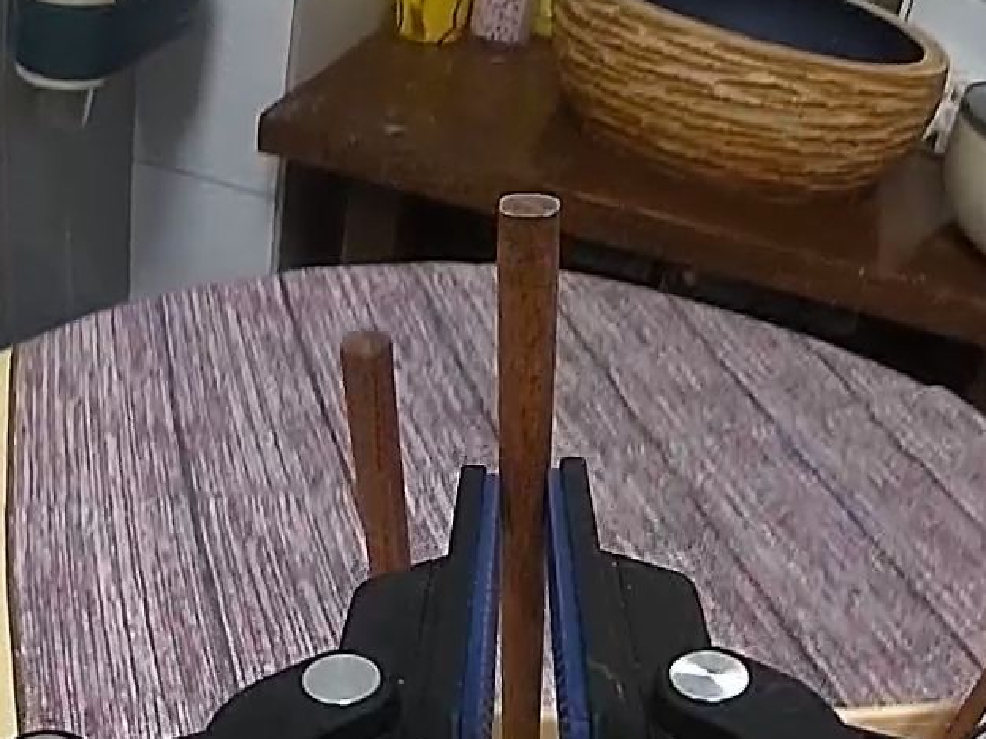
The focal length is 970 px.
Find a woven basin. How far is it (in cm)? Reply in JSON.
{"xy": [749, 67], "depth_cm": 73.6}
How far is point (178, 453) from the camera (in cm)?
43.3
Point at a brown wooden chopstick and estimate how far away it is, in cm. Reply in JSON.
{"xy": [523, 352], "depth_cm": 11.0}
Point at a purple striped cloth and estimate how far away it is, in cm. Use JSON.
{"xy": [836, 447], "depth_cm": 53.8}
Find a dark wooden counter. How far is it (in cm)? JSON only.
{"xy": [424, 114], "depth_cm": 86.9}
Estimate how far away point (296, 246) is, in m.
0.945
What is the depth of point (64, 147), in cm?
79.0
